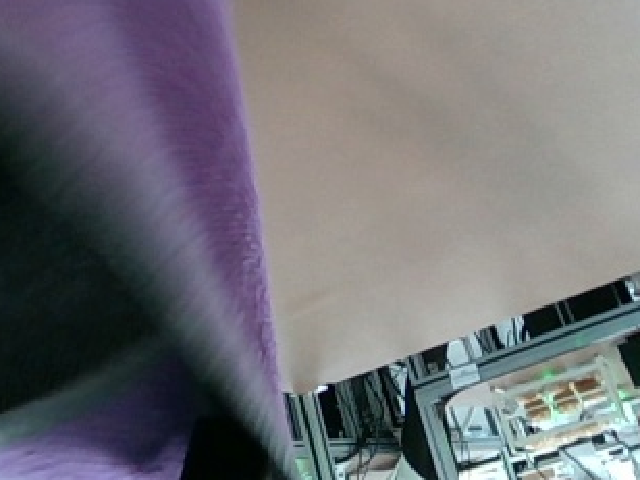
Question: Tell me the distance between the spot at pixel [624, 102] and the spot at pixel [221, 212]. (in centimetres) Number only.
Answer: 63.0

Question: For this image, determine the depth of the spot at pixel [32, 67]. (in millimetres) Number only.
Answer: 154

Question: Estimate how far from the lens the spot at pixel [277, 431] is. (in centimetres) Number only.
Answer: 21.4

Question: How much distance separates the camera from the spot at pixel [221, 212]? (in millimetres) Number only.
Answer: 235

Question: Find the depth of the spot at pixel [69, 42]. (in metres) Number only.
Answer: 0.147

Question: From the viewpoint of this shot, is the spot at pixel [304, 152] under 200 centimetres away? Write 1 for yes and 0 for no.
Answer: 1

